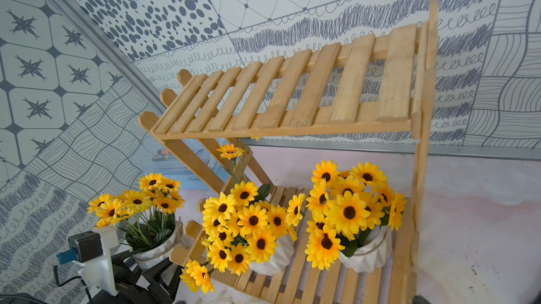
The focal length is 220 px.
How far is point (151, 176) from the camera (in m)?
0.382
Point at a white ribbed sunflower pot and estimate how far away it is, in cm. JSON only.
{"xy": [275, 265], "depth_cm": 36.4}
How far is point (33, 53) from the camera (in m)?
0.492
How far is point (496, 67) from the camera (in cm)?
31.1
